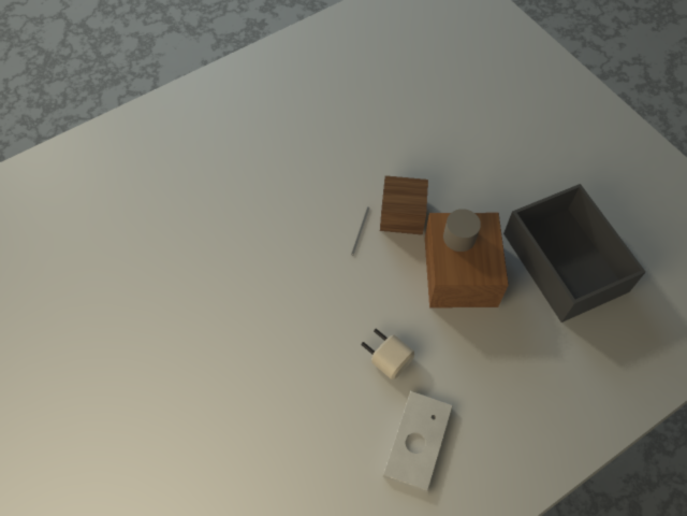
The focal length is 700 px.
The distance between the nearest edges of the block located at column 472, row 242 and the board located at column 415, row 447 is 4 in.
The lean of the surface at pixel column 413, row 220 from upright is 0 degrees.
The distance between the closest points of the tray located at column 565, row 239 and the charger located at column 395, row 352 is 6 in.
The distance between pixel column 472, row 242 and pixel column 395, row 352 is 5 in.
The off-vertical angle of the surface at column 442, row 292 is 0 degrees.
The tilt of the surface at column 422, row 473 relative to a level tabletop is 0 degrees.
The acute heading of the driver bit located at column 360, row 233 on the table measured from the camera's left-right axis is 73 degrees.
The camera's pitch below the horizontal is 61 degrees.
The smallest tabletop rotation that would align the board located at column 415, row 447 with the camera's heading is 20 degrees.
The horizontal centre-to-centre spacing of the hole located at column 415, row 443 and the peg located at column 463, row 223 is 8 in.
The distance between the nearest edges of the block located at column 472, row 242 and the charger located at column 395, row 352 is 2 in.
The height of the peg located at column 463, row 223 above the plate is 1 in.
